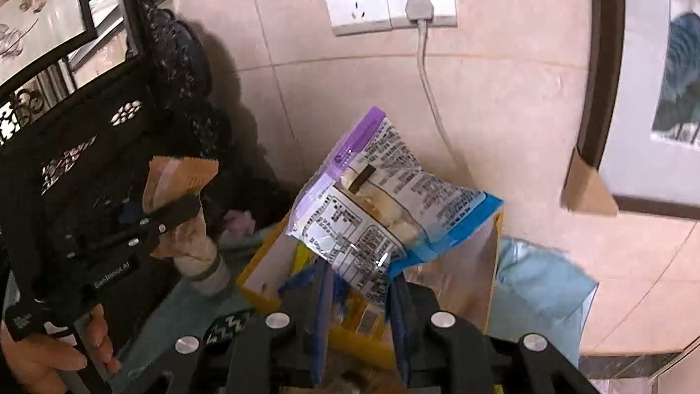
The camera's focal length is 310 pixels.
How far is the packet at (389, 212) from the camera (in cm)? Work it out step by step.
True span ~ 6.3 cm
Edge pixels: (328, 155), (437, 257)
Span in the image = sqrt((437 - 328)**2 + (257 - 155)**2) = 149 px
Distance = focal length * true span / span in the image = 310 * 6.3 / 149 = 13.1 cm
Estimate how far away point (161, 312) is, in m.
0.458
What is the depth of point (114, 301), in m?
0.394
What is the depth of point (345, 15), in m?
0.370
